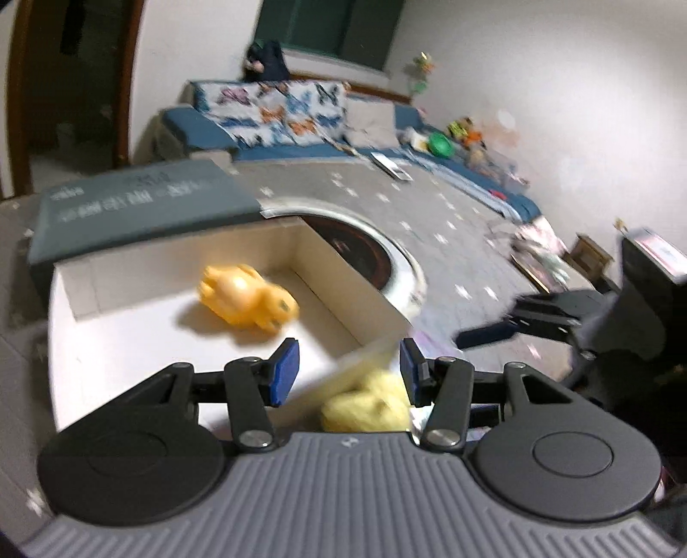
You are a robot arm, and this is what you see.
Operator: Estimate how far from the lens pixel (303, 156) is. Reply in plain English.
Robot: In camera coordinates, pixel (303, 156) has a depth of 172.8 cm.
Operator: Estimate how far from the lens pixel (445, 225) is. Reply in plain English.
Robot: In camera coordinates, pixel (445, 225) has a depth of 61.9 cm.
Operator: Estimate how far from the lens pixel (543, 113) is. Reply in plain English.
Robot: In camera coordinates, pixel (543, 113) has a depth of 216.4 cm.
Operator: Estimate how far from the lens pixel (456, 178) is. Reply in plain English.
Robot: In camera coordinates, pixel (456, 178) has a depth of 224.9 cm.
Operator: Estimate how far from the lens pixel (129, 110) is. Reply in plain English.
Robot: In camera coordinates, pixel (129, 110) has a depth of 138.2 cm.
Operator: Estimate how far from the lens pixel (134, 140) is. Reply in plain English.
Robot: In camera coordinates, pixel (134, 140) has a depth of 152.3 cm.
